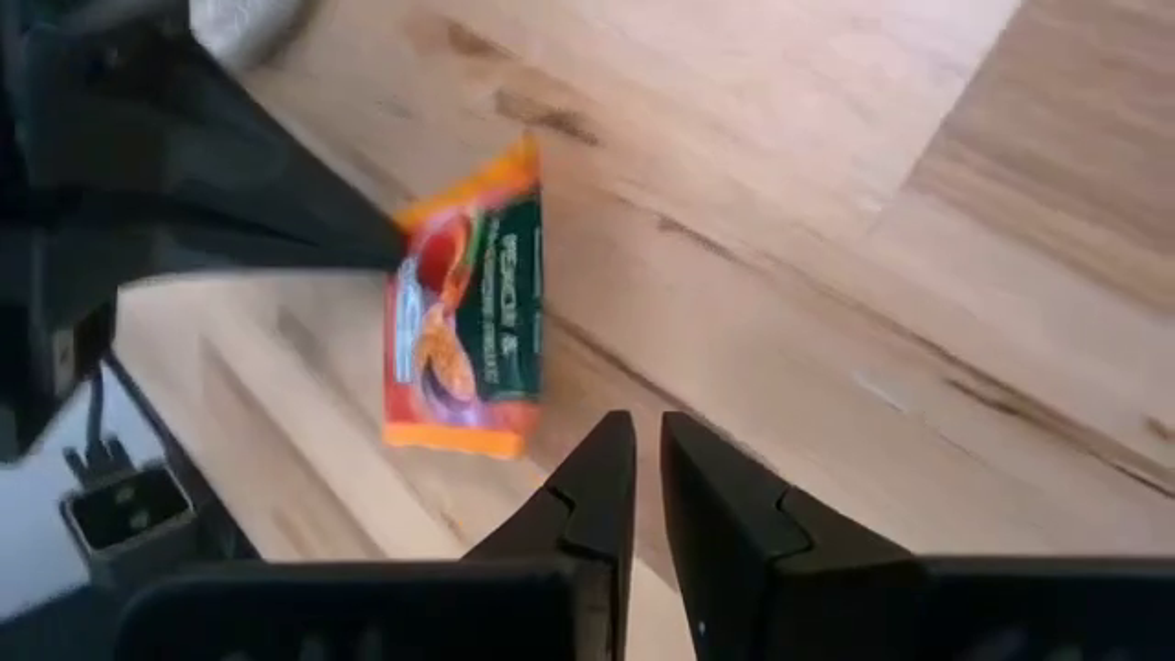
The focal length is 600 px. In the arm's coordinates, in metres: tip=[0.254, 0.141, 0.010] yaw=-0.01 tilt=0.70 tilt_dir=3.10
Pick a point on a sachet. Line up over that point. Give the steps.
Sachet: at (465, 322)
Going straight down, the gripper lands at: (699, 402)
Error right in the picture ≈ -0.057 m
Error up in the picture ≈ 0.008 m
Picture right, in the arm's axes = (cos(yaw), sin(yaw)) = (cos(-0.01), sin(-0.01)) = (1.000, -0.010)
Picture up, in the arm's axes = (-sin(yaw), cos(yaw)) = (0.010, 1.000)
Move = error right × picture right + error up × picture up = -0.057 × (1.000, -0.010) + 0.008 × (0.010, 1.000) = (-0.057, 0.009) m
Goal = tip + move = (0.254, 0.141) + (-0.057, 0.009) = (0.197, 0.150) m
Length of the move = √((-0.057)² + 0.009²) = 0.058 m
Already lined up (within 0.02 m)? 0.058 ≥ 0.02, so no
